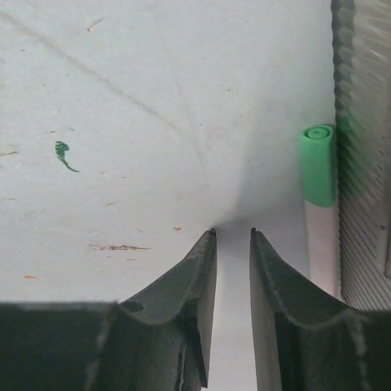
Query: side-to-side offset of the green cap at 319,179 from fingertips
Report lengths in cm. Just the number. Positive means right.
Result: 3
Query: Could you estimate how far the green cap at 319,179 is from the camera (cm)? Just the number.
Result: 13
